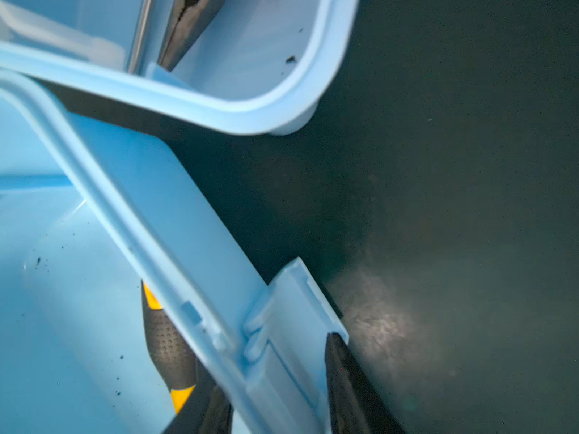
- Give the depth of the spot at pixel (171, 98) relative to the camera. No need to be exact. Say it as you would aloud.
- six centimetres
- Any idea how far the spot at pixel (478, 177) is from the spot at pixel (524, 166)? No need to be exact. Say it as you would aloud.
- two centimetres
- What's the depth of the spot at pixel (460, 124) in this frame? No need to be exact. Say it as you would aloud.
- thirteen centimetres
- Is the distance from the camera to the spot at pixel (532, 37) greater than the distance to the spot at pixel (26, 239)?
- no
